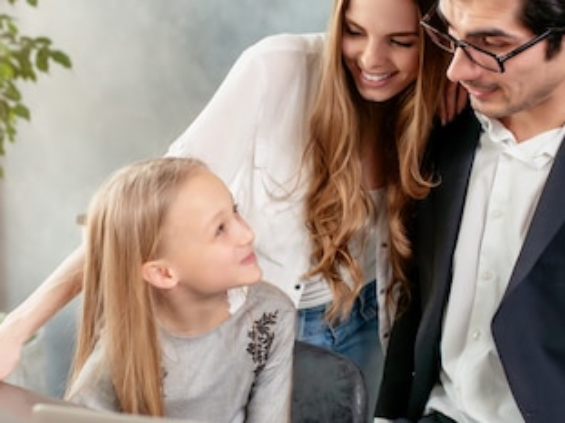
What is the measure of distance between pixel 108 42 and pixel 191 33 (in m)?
0.32

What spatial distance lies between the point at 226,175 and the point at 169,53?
1.24 metres

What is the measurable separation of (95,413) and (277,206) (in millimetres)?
1101

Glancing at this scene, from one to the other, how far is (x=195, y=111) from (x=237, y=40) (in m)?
0.27

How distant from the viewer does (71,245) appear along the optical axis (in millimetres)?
3443

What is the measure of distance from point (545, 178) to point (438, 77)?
28 cm

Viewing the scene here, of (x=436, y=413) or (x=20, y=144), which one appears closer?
(x=436, y=413)

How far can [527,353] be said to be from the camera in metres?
1.52

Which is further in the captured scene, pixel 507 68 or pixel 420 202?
pixel 420 202

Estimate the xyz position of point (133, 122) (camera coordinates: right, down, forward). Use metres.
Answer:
(-0.47, -0.28, 3.22)

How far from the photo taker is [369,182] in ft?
6.31

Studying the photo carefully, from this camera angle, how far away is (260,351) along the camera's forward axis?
165 cm

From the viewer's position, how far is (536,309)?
153 cm

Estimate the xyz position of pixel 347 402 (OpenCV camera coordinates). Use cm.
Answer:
(9, 28, 148)

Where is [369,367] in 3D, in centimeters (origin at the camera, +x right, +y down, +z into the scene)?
(18, 32, 212)

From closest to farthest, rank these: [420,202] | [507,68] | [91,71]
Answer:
[507,68]
[420,202]
[91,71]

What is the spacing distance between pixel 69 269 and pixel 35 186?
6.15 feet

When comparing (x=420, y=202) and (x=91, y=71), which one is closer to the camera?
(x=420, y=202)

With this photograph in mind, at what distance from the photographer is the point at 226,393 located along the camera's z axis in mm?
1632

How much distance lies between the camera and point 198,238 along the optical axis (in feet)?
5.25

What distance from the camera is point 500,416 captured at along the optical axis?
63.7 inches

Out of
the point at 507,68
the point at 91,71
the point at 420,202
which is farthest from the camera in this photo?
the point at 91,71

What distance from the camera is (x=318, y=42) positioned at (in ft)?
6.69
